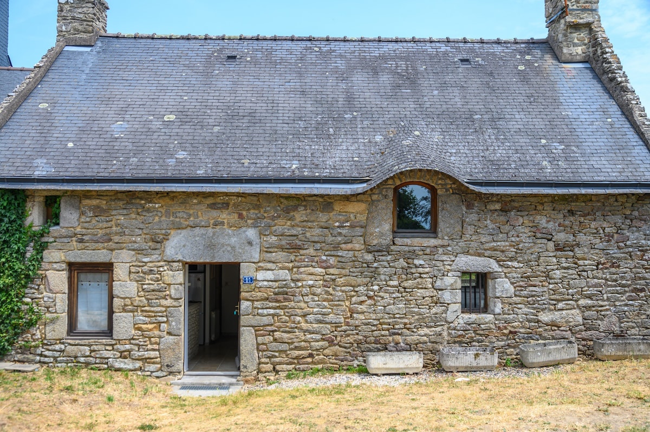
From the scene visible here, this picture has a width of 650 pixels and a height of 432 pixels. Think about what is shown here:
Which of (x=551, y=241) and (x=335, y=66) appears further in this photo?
(x=335, y=66)

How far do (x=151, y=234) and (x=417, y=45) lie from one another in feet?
24.2

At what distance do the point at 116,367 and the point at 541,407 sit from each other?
6.18m

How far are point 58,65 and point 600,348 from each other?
37.5 ft

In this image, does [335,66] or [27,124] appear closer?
[27,124]

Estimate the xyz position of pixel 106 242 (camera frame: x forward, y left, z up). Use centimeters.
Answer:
(786, 344, -41)

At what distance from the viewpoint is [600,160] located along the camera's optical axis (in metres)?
8.59

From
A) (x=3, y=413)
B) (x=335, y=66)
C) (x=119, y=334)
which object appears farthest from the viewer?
(x=335, y=66)

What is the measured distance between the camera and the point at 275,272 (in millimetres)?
7961

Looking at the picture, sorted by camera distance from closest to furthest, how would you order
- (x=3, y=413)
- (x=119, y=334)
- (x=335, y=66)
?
(x=3, y=413) < (x=119, y=334) < (x=335, y=66)

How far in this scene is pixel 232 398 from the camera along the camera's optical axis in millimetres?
7125

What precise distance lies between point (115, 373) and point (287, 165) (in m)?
4.22

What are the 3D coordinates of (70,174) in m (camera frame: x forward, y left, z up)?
(7.77, 3.96, 0.65)

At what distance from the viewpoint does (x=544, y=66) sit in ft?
35.4

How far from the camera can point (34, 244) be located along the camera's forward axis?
783 centimetres

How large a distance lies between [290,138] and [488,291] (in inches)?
167

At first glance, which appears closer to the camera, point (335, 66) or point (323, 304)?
point (323, 304)

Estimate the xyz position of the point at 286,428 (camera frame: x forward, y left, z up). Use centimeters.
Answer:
(573, 44, -244)

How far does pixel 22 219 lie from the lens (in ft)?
25.8

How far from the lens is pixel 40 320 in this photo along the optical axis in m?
7.81

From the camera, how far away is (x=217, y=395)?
7410 mm

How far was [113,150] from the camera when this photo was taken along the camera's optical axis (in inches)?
328

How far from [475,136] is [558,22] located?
4366mm
